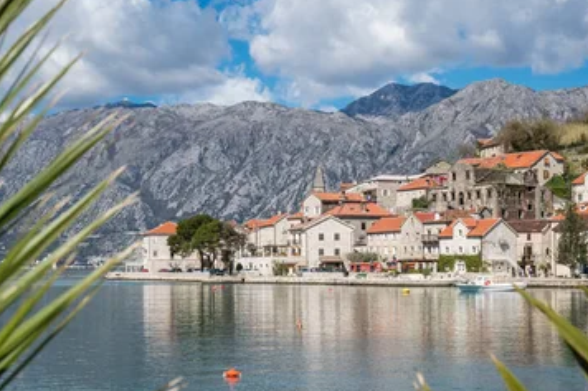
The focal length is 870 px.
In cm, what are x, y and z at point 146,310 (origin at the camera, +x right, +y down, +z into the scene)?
(-1167, 914, 6874)

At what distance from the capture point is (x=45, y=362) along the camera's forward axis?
38.6m

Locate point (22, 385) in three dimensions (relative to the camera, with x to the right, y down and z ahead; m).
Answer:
(-9.91, 6.93, 31.70)

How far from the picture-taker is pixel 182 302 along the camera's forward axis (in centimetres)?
7763

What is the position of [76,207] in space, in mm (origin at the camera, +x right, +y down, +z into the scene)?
(-265, 15, 1072)

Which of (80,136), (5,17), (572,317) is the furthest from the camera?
(572,317)

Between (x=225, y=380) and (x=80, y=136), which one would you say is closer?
(x=80, y=136)

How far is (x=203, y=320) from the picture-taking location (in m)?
57.9

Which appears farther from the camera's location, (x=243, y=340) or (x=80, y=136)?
(x=243, y=340)

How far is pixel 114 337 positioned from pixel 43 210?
161 ft

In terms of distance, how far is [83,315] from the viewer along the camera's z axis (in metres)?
65.6

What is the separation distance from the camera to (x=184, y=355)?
39.7m

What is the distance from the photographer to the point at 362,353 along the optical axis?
40.4m

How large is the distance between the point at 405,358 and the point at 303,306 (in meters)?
32.7

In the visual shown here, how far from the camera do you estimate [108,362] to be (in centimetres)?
3765

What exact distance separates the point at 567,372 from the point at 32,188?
1376 inches

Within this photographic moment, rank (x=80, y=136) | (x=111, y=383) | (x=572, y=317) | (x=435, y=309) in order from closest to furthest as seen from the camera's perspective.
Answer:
(x=80, y=136)
(x=111, y=383)
(x=572, y=317)
(x=435, y=309)

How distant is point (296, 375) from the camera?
33.5 m

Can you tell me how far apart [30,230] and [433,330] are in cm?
4946

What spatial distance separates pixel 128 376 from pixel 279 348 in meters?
10.7

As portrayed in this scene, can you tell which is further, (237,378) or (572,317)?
(572,317)

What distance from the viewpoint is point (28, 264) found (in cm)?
109

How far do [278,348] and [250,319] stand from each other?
1723 centimetres
